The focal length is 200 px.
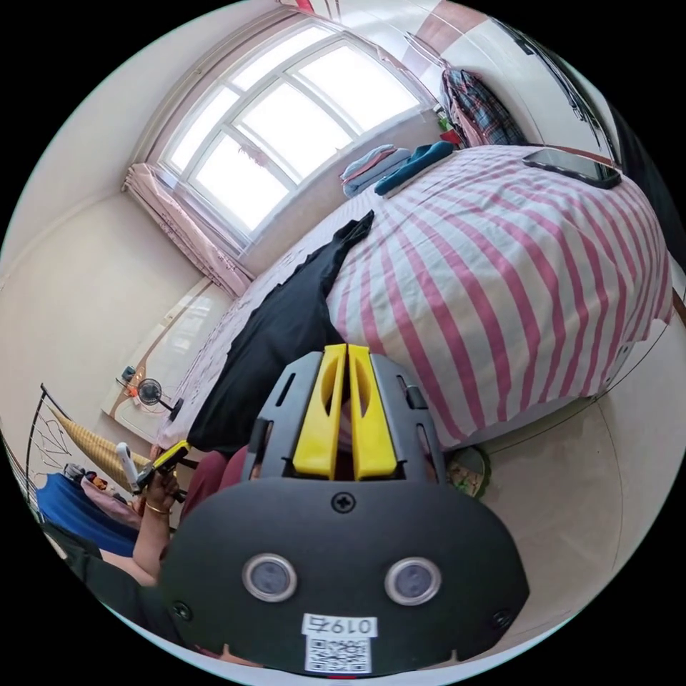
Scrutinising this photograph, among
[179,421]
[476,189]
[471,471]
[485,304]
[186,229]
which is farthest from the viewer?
[186,229]

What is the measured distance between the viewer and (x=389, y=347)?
238 millimetres

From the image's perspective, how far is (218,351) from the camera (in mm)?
1211

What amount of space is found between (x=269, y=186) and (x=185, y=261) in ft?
5.426

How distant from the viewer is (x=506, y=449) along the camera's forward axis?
1.750 feet

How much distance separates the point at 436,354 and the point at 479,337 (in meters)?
0.051

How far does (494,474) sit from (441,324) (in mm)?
701

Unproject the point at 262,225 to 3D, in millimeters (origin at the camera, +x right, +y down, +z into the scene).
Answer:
(-1168, -1761, 2404)

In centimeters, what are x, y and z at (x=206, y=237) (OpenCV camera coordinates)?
(-193.2, -155.9, 215.0)

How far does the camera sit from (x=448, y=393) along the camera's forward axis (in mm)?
227

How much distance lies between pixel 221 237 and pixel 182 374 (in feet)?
6.541

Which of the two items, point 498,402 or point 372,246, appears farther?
point 372,246

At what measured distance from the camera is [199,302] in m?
2.282

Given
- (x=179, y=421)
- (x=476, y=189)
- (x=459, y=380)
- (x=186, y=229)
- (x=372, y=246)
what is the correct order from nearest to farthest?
1. (x=459, y=380)
2. (x=476, y=189)
3. (x=372, y=246)
4. (x=179, y=421)
5. (x=186, y=229)

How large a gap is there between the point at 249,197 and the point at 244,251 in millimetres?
820

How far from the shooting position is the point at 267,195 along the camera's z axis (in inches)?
86.55

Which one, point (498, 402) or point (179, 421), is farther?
point (179, 421)

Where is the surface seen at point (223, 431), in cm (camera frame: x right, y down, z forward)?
(-33.0, 22.2, 46.1)

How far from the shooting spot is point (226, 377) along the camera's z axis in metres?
0.574

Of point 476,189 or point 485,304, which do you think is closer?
point 485,304

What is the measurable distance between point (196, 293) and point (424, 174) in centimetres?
293.1

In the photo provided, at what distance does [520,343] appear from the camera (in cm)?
17.1

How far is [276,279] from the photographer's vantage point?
1266 mm
